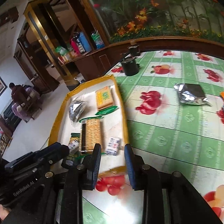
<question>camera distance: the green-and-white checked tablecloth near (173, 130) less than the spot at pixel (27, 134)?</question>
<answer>Yes.</answer>
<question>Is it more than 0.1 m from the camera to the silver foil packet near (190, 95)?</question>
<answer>Yes.</answer>
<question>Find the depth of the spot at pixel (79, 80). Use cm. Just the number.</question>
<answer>194</answer>
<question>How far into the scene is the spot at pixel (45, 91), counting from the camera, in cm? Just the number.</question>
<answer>346</answer>
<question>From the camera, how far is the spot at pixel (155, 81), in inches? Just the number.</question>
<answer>12</answer>
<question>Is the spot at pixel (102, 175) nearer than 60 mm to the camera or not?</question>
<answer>No.</answer>
